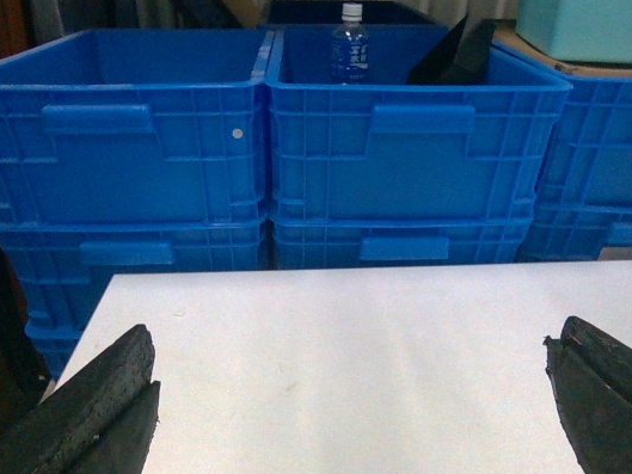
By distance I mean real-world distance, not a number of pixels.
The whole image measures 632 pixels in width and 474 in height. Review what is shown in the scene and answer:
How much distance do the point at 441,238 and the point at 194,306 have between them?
0.290m

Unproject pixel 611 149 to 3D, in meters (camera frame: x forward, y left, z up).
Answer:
(0.563, -0.344, 0.102)

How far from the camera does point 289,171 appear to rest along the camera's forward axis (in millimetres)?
526

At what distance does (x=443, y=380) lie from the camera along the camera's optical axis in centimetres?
42.7

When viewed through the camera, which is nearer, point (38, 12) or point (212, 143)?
point (212, 143)

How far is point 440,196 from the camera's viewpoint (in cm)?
54.8

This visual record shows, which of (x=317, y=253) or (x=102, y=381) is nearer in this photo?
(x=102, y=381)

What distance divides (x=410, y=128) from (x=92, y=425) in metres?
0.451

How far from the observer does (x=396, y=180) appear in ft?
1.754

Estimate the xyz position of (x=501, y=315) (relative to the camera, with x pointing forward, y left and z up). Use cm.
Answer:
(50.1, -19.1, -8.2)

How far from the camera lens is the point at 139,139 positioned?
0.483 meters

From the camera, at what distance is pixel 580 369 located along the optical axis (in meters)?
0.090

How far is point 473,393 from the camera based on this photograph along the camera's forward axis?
1.356 ft

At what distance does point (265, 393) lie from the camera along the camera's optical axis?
41.1cm

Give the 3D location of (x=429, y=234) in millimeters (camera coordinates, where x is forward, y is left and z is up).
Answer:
(570, -133, 3)

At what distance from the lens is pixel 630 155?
0.568 metres

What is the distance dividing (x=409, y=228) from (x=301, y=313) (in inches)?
6.54

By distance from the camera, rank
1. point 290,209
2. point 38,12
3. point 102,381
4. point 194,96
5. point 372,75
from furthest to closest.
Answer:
1. point 372,75
2. point 38,12
3. point 290,209
4. point 194,96
5. point 102,381

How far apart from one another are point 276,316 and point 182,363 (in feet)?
0.341

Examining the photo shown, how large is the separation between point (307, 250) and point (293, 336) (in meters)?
0.131

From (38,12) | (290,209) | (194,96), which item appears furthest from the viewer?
(38,12)

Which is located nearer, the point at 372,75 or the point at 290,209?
the point at 290,209

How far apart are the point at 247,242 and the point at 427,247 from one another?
20.9cm
